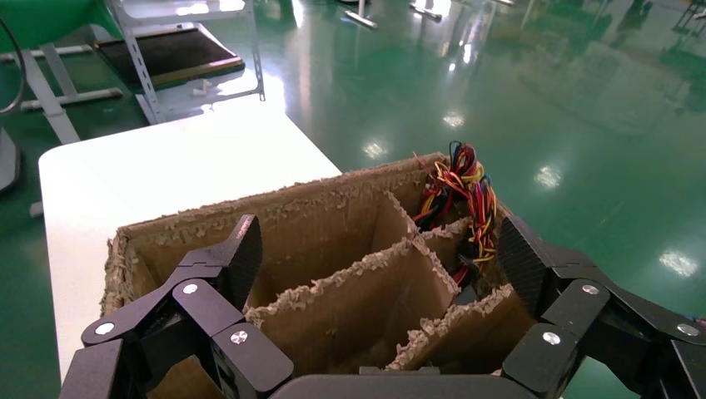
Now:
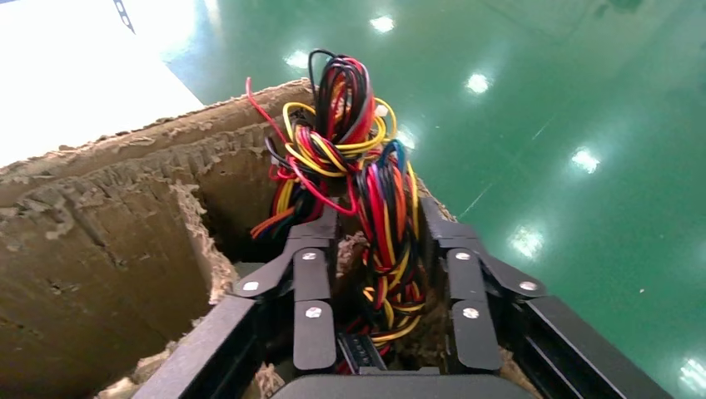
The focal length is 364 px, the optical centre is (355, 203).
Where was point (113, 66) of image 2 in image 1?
[290, 145]
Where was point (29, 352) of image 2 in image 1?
[294, 270]
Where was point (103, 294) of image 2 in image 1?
[331, 247]
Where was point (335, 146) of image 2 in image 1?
[460, 177]
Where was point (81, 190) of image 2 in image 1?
[353, 188]
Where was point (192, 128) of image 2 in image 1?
[395, 169]
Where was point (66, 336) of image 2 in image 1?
[308, 267]
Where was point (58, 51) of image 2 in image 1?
[259, 135]
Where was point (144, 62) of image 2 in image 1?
[309, 144]
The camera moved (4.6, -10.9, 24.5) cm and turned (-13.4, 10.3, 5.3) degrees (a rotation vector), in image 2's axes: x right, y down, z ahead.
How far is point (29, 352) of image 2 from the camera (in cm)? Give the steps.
Same point in image 1: (294, 270)
Lens distortion: small
Without the rotation = (294, 270) rotated by (13.4, -10.3, -5.3) degrees = (228, 194)
Shift in x = 228 − 29 = 199 px
Pixels from centre = 228 − 355 = -127 px
Depth = (focal length × move right − pixels from centre × move ahead) / shift = (364 × 4.6 − (-127) × 24.5) / 199 = (1674.4 − (-3111.5)) / 199 = 4785.9 / 199 = 24.0 cm
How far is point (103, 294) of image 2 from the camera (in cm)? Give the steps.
Same point in image 1: (331, 247)
Lens distortion: small
Without the rotation = (331, 247) rotated by (13.4, -10.3, -5.3) degrees = (264, 167)
Shift in x = 264 − 103 = 161 px
Pixels from centre = 264 − 355 = -91 px
Depth = (focal length × move right − pixels from centre × move ahead) / shift = (364 × 4.6 − (-91) × 24.5) / 161 = (1674.4 − (-2229.5)) / 161 = 3903.9 / 161 = 24.2 cm
